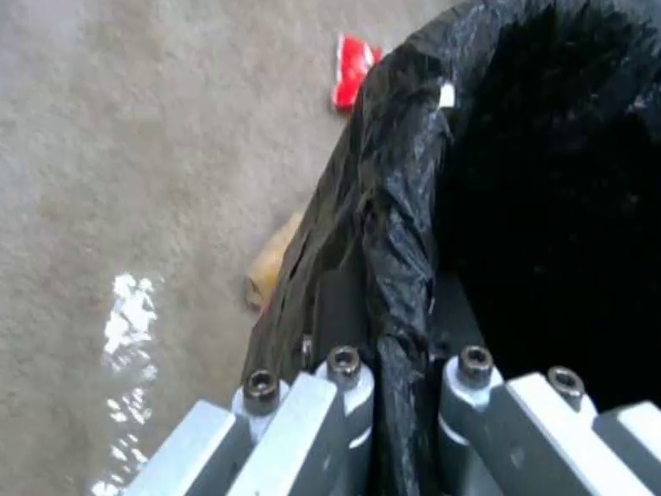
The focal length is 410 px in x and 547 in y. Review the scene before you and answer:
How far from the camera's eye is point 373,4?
87.5 centimetres

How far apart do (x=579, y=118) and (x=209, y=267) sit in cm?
36.4

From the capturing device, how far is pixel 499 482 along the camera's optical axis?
71 millimetres

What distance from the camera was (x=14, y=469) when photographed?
30.5 centimetres

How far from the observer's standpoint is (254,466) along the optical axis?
0.201ft

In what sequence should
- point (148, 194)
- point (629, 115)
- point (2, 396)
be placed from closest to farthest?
1. point (629, 115)
2. point (2, 396)
3. point (148, 194)

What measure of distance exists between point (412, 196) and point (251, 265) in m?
0.390

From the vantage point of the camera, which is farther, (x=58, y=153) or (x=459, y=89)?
(x=58, y=153)

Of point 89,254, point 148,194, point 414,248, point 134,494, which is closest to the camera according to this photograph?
point 134,494

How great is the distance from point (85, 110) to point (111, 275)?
15.4cm

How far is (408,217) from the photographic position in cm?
9.3

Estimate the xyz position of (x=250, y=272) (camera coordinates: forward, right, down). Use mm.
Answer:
(445, -85, 20)

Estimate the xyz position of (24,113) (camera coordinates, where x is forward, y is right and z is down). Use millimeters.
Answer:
(422, -302, -99)

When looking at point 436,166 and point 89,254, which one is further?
point 89,254

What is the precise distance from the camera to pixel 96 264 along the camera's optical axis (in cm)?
39.3

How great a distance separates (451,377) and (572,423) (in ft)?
0.072

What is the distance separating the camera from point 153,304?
40.3cm

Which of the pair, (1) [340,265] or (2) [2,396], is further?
(2) [2,396]

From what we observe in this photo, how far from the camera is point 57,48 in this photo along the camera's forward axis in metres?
0.472

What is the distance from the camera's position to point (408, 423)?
0.080 metres

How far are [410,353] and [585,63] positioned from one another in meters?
0.132

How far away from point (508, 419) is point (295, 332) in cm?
6.5

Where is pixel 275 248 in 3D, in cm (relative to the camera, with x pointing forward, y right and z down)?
(46.1, -6.0, 0.1)
